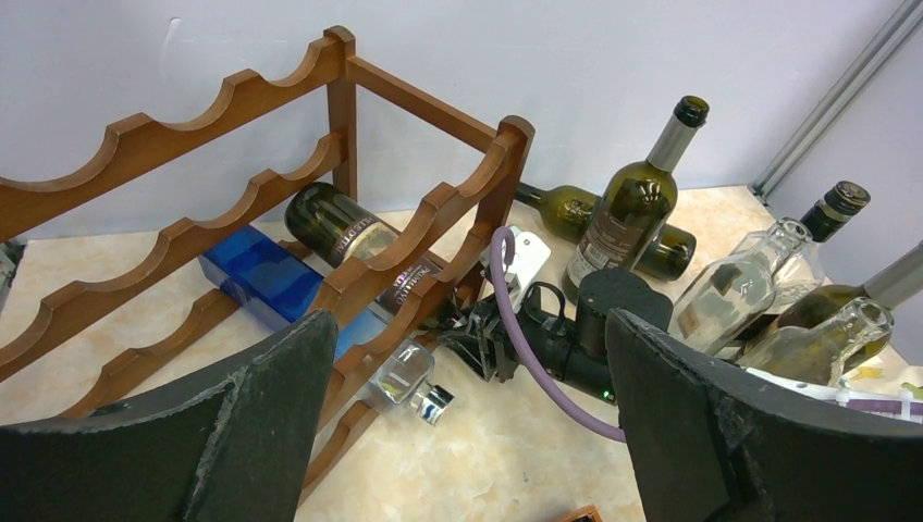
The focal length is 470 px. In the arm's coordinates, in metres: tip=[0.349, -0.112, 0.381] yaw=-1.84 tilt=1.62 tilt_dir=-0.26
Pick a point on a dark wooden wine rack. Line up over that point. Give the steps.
Dark wooden wine rack: pixel (145, 141)
Going straight down, the gripper lands: below the picture
Offset right in the picture ≈ -0.225 m
Offset up in the picture ≈ 0.207 m
Picture right, in the arm's axes = (cos(yaw), sin(yaw)) = (cos(-1.84), sin(-1.84)) = (-0.266, -0.964)
Picture up, in the arm's axes = (-sin(yaw), cos(yaw)) = (0.964, -0.266)
Move = offset right × picture right + offset up × picture up = -0.225 × (-0.266, -0.964) + 0.207 × (0.964, -0.266) = (0.259, 0.162) m
Goal = tip + move = (0.349, -0.112) + (0.259, 0.162) = (0.608, 0.050) m
Distance to move = √(0.259² + 0.162²) = 0.305 m
Already lined up (within 0.02 m)? 0.305 ≥ 0.02, so no
